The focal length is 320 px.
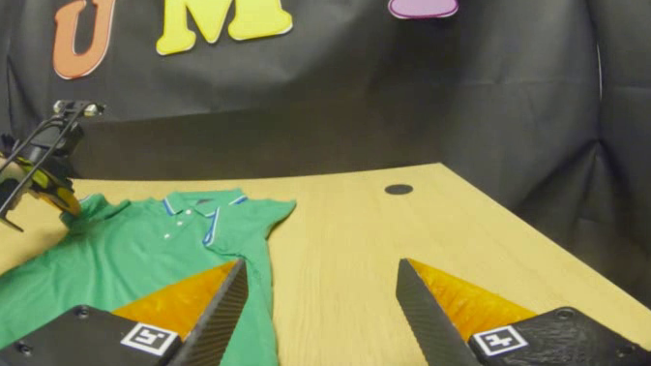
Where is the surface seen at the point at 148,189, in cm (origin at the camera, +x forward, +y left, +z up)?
(65.7, 42.1, -3.4)

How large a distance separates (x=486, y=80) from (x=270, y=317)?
634 mm

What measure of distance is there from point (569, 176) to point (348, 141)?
21.93 inches

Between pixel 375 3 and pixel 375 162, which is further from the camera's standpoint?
pixel 375 162

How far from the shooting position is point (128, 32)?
0.599 meters

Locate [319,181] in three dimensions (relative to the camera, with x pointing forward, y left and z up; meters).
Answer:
(0.657, 0.012, 0.003)

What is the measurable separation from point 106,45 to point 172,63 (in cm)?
25.6

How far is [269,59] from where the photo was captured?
23.51 inches

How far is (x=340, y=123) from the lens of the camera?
0.651 metres

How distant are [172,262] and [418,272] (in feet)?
1.136

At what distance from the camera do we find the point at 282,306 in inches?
11.63

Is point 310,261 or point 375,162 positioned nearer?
point 310,261

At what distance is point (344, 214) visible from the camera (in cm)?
49.5

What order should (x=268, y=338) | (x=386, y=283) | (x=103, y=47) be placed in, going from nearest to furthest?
(x=268, y=338), (x=386, y=283), (x=103, y=47)

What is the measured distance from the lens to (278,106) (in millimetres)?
633

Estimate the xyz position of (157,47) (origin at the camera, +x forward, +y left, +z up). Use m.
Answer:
(0.608, 0.420, 0.357)

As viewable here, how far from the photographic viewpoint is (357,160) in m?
0.695

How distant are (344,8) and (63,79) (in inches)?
33.38

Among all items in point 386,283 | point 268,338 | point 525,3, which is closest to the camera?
point 268,338

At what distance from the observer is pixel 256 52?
596 mm

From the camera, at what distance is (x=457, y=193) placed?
513mm

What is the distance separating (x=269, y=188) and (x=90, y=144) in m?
0.563

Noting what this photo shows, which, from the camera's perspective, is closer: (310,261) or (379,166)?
(310,261)
